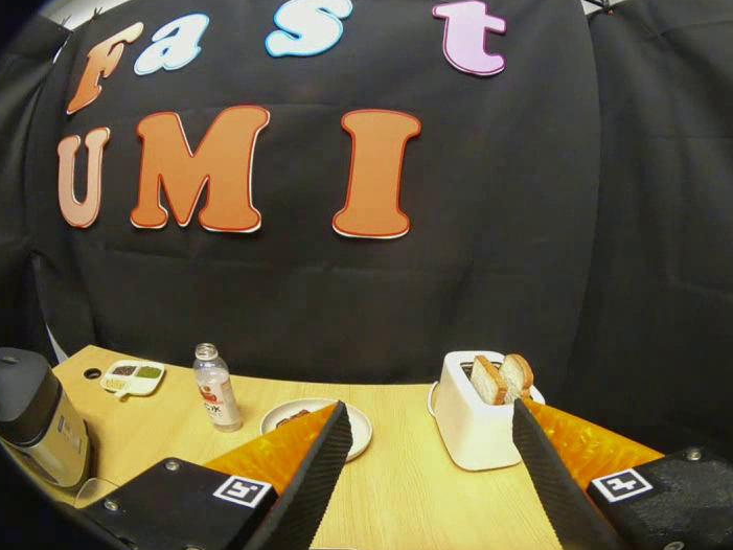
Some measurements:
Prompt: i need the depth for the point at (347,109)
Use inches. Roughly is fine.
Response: About 25 in

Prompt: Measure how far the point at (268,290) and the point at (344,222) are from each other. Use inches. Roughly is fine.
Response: About 10 in

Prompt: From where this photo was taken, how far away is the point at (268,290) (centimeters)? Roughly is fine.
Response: About 75 cm

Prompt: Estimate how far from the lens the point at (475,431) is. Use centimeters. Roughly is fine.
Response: About 41 cm

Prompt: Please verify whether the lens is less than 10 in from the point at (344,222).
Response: No

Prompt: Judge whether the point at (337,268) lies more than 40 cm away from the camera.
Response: Yes

